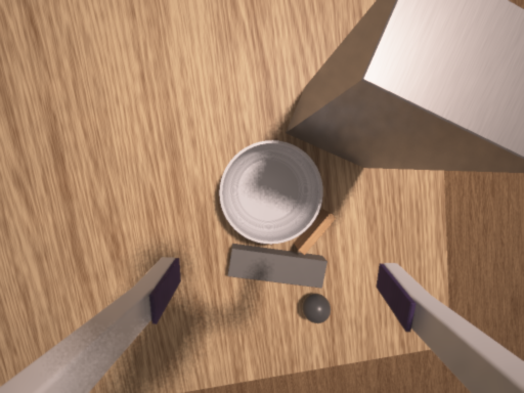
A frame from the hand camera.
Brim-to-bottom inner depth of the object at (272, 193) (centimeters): 4 cm
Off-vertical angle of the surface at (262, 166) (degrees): 89°
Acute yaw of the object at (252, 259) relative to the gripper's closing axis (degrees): 8°
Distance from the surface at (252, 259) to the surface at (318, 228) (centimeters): 10 cm
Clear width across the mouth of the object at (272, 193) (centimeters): 12 cm
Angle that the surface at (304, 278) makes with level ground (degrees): 0°
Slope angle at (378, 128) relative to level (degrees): 90°
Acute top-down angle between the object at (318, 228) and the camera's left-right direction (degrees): 50°
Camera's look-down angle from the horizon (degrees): 82°
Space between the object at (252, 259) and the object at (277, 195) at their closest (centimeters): 2 cm
